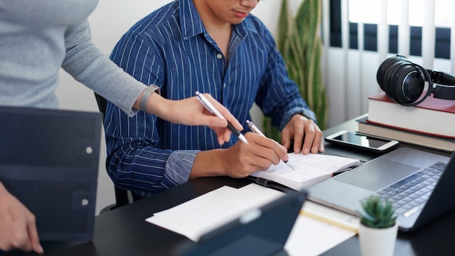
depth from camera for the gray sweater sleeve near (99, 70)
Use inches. 65.5 inches.
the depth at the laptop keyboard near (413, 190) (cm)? About 159.3 centimetres.
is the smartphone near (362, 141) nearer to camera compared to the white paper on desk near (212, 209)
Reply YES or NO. NO
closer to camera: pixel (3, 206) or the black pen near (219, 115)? Pixel (3, 206) is nearer.
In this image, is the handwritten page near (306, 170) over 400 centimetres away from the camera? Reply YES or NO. NO
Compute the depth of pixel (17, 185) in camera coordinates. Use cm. 141.4 centimetres, roughly.
